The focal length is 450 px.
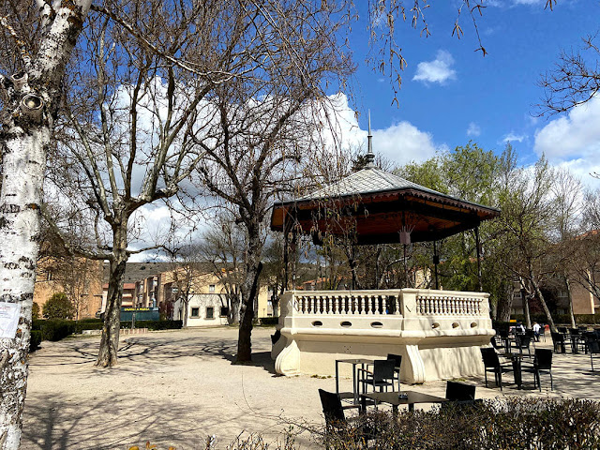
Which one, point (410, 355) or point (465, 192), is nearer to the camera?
point (410, 355)

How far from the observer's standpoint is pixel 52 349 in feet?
74.4

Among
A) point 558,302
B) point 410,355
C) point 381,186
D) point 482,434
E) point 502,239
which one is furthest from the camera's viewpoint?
point 558,302

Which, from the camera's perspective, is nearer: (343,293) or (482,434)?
(482,434)

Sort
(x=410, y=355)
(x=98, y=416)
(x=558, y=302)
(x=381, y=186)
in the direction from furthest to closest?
(x=558, y=302) > (x=381, y=186) > (x=410, y=355) > (x=98, y=416)

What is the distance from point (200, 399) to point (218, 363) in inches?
284

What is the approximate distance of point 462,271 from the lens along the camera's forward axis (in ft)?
101

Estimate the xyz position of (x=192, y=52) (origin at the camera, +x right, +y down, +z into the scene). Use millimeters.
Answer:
(-2338, -3747, 9727)

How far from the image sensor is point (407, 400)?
5.97 meters

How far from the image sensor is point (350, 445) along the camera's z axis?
3.86 m

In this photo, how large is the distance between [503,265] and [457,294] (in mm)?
16521

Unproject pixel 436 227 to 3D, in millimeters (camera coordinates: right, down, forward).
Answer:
(5932, 102, 19422)

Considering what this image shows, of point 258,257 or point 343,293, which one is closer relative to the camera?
point 343,293

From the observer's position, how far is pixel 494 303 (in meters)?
34.4

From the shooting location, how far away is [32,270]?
3.47 m

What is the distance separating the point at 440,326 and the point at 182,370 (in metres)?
8.50

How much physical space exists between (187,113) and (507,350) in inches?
575

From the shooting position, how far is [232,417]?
8195 millimetres

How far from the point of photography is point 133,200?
15.3 metres

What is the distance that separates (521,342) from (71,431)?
14.2 meters

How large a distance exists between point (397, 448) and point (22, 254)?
3466mm

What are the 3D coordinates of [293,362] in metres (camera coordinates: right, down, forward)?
(-0.19, 4.32, 14.05)

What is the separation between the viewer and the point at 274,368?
50.0 feet
